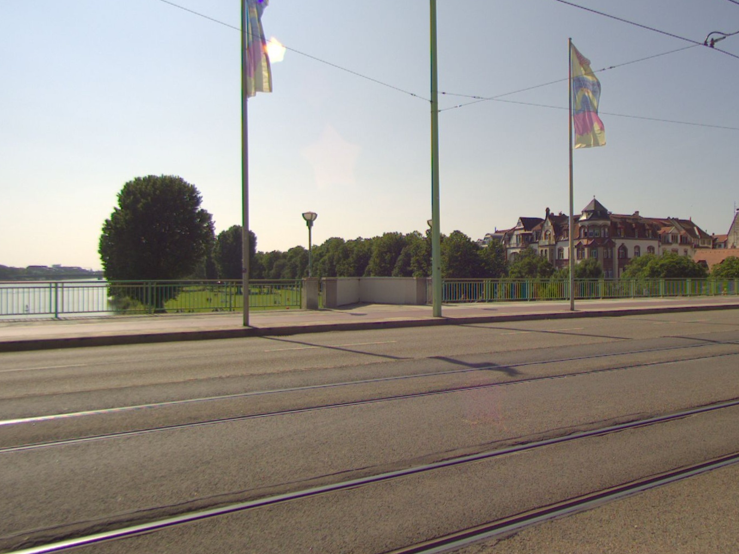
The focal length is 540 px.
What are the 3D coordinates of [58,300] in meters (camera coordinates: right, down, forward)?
(-9.27, 0.68, 17.24)

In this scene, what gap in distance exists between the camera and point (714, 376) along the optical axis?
6.53m

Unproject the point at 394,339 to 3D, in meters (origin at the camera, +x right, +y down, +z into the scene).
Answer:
(0.56, 1.30, 11.57)

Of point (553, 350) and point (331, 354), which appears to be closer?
point (553, 350)

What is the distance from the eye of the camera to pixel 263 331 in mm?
14329

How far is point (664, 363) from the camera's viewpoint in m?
7.57

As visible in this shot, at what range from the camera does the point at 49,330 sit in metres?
13.3

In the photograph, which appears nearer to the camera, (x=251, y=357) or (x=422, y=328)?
(x=251, y=357)

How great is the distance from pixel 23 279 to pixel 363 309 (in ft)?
32.7

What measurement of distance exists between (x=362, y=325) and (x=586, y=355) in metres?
7.98

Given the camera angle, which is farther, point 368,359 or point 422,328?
point 422,328

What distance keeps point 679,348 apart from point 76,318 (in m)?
15.1

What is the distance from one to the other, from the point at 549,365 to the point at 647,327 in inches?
288

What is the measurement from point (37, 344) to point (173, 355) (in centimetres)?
440

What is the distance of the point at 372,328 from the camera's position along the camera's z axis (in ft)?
47.1

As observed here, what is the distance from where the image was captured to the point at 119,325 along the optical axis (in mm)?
13868

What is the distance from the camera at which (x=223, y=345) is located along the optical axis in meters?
11.3

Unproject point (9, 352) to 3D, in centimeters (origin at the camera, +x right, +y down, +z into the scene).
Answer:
(-691, 141, 1120)

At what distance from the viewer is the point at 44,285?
55.6 feet

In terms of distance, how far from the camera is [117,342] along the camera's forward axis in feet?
41.0

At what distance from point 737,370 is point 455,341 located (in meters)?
5.30

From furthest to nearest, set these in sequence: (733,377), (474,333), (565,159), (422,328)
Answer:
(565,159) → (422,328) → (474,333) → (733,377)

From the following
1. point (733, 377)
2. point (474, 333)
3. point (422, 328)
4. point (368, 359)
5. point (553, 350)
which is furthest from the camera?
point (422, 328)
